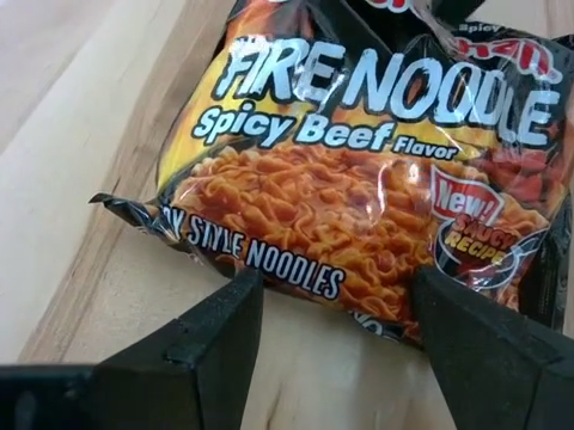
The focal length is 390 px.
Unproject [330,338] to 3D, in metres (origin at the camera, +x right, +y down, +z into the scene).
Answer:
(0.012, 0.033, 0.102)

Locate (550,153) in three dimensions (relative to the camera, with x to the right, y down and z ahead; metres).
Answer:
(0.069, -0.016, 0.097)

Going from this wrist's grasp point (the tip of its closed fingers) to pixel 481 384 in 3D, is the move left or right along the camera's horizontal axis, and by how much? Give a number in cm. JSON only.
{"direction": "right", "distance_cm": 2.2}

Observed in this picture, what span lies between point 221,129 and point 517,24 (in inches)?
5.46

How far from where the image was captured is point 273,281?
97 millimetres

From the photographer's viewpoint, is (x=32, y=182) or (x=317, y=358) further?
(x=32, y=182)

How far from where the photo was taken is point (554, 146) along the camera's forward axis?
9.7cm

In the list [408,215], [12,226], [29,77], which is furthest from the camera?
[29,77]

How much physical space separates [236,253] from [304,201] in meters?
0.021

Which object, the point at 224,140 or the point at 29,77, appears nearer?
the point at 224,140

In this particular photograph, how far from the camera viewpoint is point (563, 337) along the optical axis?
0.211 feet

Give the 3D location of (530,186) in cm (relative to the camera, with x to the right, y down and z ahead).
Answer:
(6.2, -0.7, 9.5)

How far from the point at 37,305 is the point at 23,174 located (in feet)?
0.137

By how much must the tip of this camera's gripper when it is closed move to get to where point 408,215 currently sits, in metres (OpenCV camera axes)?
(0.014, -0.020, -0.016)

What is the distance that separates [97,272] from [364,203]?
7.6 centimetres

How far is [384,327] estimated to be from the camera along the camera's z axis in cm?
9.5

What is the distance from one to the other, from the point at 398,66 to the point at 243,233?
59 millimetres

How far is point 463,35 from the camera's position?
0.348ft

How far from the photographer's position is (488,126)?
3.75 inches

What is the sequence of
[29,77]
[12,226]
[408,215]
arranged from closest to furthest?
[408,215] < [12,226] < [29,77]

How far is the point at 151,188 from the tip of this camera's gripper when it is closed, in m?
0.065

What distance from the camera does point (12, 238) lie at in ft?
0.371

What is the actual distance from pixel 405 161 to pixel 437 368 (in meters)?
0.050

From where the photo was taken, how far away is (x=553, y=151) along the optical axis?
0.097 meters

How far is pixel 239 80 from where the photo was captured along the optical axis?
0.105 m

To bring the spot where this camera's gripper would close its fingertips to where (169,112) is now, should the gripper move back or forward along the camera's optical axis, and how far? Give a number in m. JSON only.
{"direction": "forward", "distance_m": 0.024}
